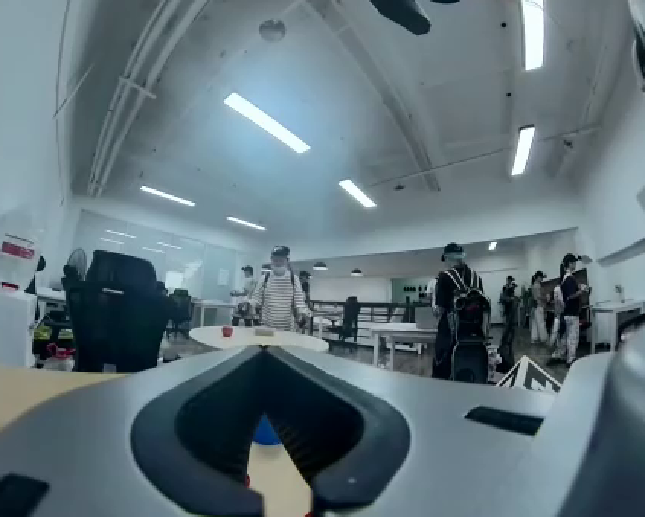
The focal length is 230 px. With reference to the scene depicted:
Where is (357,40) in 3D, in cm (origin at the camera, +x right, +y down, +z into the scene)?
(47.4, -212.7, 175.4)

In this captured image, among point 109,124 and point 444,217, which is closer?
point 109,124

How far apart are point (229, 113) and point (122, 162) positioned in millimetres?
3014

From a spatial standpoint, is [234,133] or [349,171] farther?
[349,171]

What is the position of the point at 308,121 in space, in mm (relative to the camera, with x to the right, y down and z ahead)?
(-138, -2117, 3207)

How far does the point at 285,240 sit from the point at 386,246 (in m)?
2.589

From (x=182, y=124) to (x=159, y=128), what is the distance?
0.503m

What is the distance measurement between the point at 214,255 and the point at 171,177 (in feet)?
7.319

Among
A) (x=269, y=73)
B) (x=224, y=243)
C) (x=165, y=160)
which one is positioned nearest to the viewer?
(x=269, y=73)

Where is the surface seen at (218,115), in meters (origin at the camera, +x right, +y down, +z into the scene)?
(-1.525, -2.231, 2.889)

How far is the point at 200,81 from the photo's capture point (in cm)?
220.9

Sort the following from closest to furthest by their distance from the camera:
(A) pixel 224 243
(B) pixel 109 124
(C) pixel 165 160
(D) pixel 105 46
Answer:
(D) pixel 105 46 < (B) pixel 109 124 < (C) pixel 165 160 < (A) pixel 224 243

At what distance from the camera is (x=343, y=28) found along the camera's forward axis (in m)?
1.560

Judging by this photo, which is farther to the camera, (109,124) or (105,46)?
(109,124)

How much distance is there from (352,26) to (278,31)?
0.830 m

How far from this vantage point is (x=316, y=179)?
16.354ft

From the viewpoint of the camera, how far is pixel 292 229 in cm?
620.0

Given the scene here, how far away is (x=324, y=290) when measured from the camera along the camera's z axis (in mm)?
6269

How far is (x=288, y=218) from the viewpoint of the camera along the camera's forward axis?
6.264m

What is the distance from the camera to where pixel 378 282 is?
592.3cm

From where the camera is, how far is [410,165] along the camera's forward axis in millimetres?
4383

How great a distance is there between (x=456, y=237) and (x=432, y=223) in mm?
594

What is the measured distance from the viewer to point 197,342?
121.1 cm
